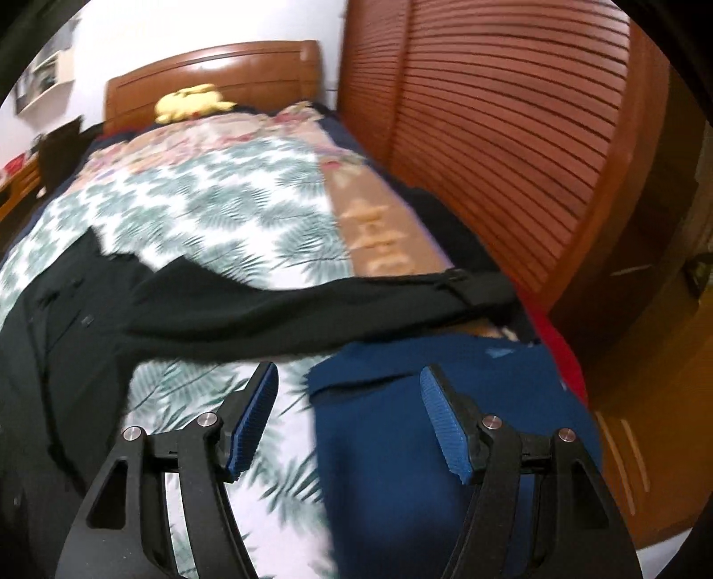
farther from viewpoint the point at (286, 120) vs the blue garment at (424, 446):
The point at (286, 120).
farther from viewpoint the point at (521, 411) vs the point at (198, 106):
The point at (198, 106).
farther from viewpoint the point at (424, 374) vs the point at (212, 145):
The point at (212, 145).
farther from viewpoint the point at (291, 91) vs the point at (539, 399):
The point at (291, 91).
